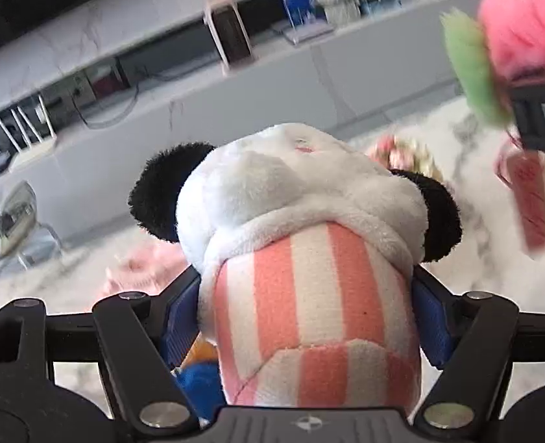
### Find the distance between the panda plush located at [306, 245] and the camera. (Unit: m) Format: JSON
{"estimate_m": 0.12}

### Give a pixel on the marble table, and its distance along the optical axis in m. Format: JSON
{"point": [488, 180], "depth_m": 0.41}

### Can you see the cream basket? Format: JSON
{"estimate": false}

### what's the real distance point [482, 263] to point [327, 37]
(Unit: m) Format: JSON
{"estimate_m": 1.30}

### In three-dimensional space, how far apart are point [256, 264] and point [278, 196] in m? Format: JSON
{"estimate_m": 0.02}

